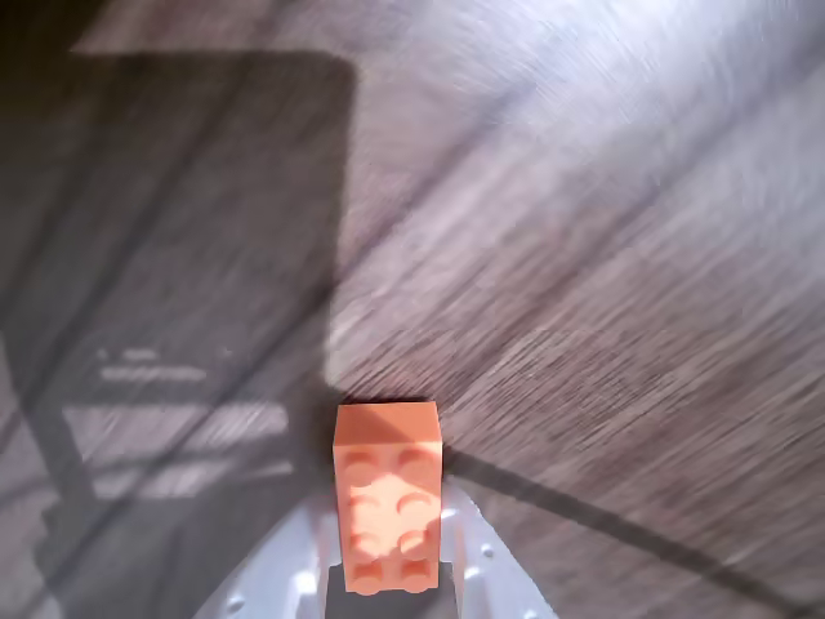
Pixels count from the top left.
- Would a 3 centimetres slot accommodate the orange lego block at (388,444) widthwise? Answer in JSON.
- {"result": true}
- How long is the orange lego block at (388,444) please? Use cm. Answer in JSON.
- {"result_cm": 3.8}
